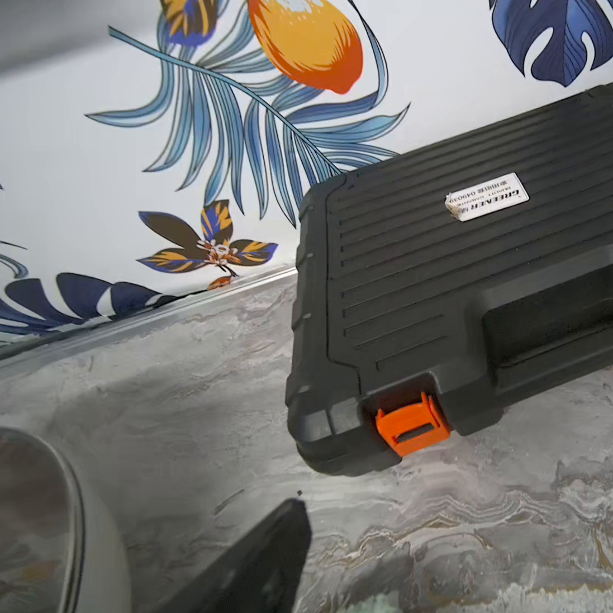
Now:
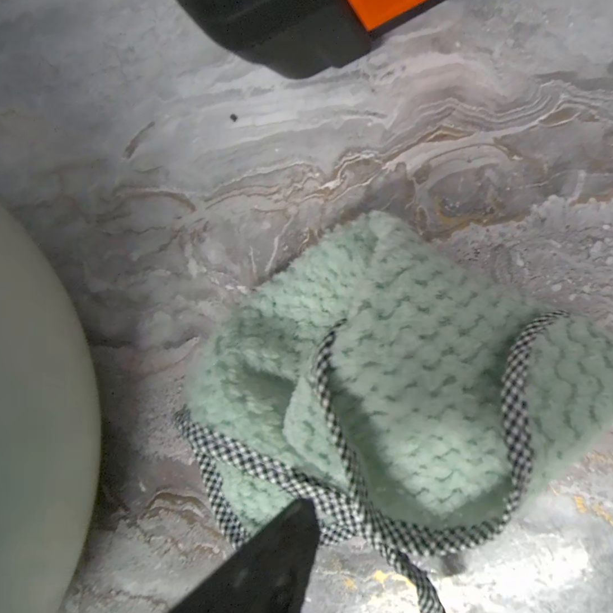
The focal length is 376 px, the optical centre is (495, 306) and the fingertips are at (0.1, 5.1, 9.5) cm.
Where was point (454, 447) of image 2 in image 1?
out of view
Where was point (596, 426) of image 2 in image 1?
out of view
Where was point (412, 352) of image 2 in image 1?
out of view
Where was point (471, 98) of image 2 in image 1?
[461, 497]
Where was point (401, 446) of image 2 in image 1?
out of view
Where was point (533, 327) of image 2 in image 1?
out of view
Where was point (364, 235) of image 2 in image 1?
out of view
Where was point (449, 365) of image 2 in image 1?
out of view
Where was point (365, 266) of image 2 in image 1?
out of view
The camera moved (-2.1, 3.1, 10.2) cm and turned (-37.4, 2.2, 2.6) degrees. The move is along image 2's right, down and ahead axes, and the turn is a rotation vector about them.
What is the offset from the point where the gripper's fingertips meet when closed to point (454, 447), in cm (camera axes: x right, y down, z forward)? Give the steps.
Same point in image 1: out of view, so can't triangulate
Depth by eye ≈ 13.4 cm
Right of the camera ≈ -1.5 cm
Down from the camera ≈ 4.7 cm
From the fingertips = (right, down, depth) - fingertips = (-1.5, 4.7, 13.4) - (0.1, 5.1, 9.5) = (-1.6, -0.4, 3.9) cm
Between the fingers? no
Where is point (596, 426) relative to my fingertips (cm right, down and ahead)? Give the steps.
Same point in image 1: out of view, so can't triangulate
Depth by eye ≈ 11.7 cm
Right of the camera ≈ 3.2 cm
Down from the camera ≈ 3.5 cm
From the fingertips = (right, down, depth) - fingertips = (3.2, 3.5, 11.7) - (0.1, 5.1, 9.5) = (3.1, -1.6, 2.2) cm
Between the fingers? no
